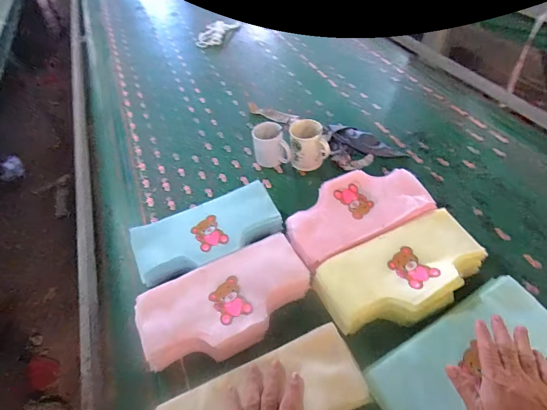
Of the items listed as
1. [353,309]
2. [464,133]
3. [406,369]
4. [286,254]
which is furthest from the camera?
[464,133]

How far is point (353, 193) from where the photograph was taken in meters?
0.762

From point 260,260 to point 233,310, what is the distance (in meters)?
0.116

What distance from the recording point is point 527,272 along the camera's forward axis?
69.3 cm

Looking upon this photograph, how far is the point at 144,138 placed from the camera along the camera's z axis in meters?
1.127

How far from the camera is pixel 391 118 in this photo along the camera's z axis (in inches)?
42.17

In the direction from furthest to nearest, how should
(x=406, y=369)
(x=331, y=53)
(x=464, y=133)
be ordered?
(x=331, y=53)
(x=464, y=133)
(x=406, y=369)

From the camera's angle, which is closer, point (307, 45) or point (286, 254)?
point (286, 254)

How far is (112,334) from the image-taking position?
676mm

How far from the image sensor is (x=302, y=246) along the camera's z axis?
70.0 centimetres

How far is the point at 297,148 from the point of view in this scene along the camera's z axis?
2.981 feet

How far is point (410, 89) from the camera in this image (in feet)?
3.878

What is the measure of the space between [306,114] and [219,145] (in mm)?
312

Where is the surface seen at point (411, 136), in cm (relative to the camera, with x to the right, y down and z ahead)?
(40.8, -20.4, 100.1)

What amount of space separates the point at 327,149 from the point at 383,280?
0.394 meters

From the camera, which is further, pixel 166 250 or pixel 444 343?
pixel 166 250

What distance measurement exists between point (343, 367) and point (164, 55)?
153.1cm

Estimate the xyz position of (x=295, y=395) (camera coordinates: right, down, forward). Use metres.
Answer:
(0.034, 0.289, 0.513)

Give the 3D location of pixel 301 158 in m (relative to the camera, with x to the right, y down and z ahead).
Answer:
(0.076, -0.125, 0.913)

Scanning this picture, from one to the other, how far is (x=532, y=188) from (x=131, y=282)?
98.0 centimetres

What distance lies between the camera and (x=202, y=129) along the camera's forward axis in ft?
3.730

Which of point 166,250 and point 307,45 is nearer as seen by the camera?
point 166,250

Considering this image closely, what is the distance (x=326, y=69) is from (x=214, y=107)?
47.5 cm
